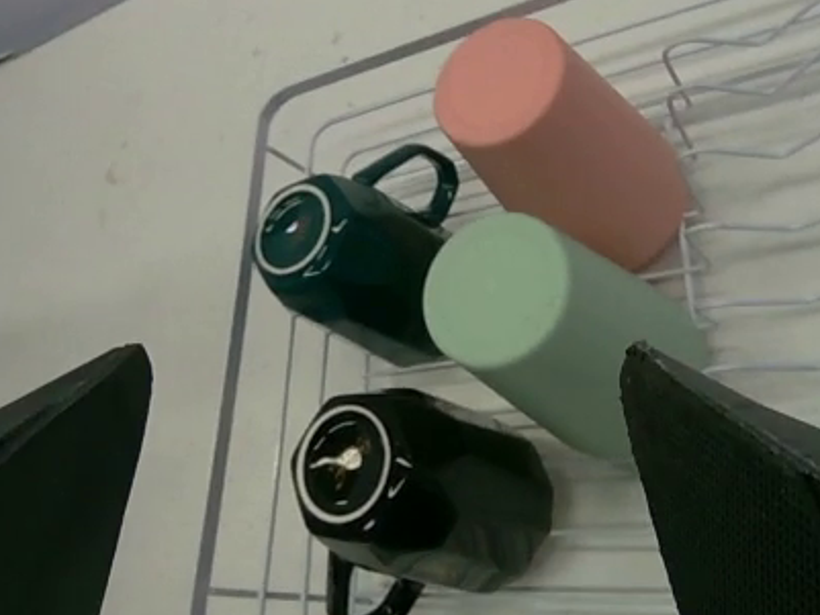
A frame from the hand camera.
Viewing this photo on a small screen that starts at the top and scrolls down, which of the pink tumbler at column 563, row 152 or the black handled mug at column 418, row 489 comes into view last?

the black handled mug

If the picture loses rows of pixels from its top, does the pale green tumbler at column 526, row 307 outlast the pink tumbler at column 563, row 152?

yes

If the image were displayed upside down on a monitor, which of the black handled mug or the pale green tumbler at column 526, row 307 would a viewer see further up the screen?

the black handled mug

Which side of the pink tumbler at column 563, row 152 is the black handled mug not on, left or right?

right

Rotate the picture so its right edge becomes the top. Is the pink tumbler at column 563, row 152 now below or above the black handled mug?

above

